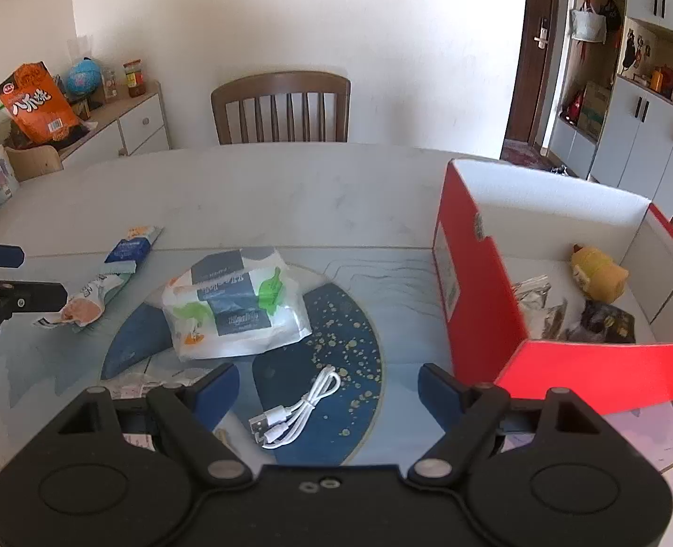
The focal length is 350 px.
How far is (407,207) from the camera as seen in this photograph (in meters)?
0.437

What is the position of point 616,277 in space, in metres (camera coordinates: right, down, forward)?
(0.291, 0.000, 0.279)

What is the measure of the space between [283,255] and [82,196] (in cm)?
43.0

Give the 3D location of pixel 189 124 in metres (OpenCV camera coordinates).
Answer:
(-0.544, -0.561, 1.148)

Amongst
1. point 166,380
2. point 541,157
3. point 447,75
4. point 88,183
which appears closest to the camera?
point 166,380

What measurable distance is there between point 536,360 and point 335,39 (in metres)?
1.143

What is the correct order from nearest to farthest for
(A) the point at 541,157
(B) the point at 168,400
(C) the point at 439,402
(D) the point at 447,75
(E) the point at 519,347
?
(B) the point at 168,400
(C) the point at 439,402
(E) the point at 519,347
(D) the point at 447,75
(A) the point at 541,157

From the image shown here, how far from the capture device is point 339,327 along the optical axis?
0.972 feet

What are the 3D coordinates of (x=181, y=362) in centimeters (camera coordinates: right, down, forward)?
(-12.9, 7.3, 26.5)

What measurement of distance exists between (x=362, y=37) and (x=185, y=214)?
913 mm

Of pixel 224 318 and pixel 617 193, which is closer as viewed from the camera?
pixel 224 318

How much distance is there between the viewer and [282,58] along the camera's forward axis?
1.001 meters

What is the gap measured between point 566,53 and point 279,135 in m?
2.498

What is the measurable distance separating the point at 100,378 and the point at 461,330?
305mm

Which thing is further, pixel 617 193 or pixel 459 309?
pixel 617 193

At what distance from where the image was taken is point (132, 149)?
36.32 inches

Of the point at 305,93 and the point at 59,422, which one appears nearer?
the point at 59,422

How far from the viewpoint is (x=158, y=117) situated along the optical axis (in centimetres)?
105.7

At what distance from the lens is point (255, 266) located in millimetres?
277

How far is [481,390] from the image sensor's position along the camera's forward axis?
0.092m

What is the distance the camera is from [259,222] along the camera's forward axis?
0.409 meters

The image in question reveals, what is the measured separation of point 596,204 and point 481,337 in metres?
0.249

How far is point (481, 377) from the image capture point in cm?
20.0
